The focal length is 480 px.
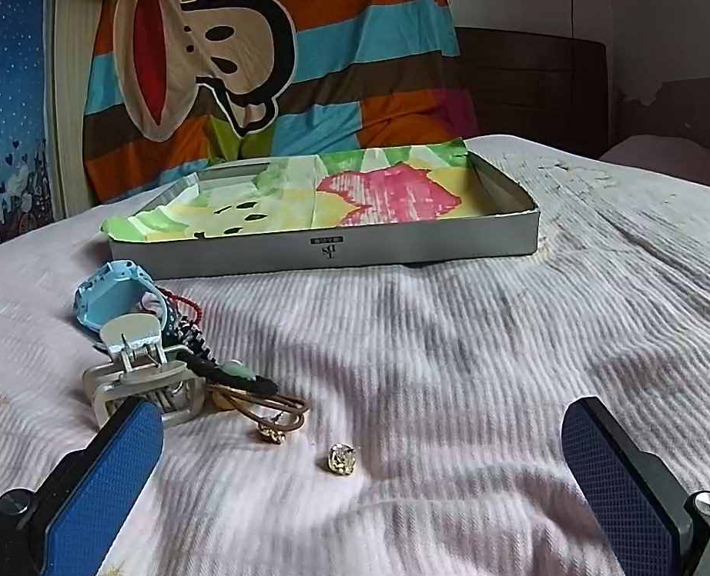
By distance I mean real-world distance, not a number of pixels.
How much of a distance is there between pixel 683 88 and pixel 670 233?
1240 mm

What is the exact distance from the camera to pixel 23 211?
1.027 meters

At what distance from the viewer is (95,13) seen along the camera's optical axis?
4.127 feet

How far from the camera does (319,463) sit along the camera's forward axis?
0.203 metres

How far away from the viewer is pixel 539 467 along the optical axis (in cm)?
17.9

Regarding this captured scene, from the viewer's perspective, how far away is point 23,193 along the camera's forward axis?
101.7 cm

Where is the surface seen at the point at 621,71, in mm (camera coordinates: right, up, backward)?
(1049, 839, -1498)

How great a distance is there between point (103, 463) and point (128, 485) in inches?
0.53

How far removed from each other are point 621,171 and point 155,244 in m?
0.526

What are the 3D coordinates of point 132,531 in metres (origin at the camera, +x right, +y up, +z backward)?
(-0.083, -0.093, -0.147)

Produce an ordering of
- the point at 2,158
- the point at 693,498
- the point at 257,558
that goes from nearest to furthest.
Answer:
1. the point at 693,498
2. the point at 257,558
3. the point at 2,158

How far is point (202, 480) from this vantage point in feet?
0.570

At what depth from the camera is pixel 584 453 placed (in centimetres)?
9.5

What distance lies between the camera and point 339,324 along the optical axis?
0.948ft

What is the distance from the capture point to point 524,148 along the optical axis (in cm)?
60.9

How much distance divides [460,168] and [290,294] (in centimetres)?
30.6

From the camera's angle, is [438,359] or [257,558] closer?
[257,558]

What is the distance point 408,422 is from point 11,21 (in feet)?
4.462

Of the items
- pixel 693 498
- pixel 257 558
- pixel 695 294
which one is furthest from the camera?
pixel 695 294

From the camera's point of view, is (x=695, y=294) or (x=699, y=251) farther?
(x=699, y=251)

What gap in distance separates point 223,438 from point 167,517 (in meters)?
0.055

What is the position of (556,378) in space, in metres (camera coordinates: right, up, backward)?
(0.102, -0.047, -0.222)

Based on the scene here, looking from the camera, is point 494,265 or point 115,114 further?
point 115,114
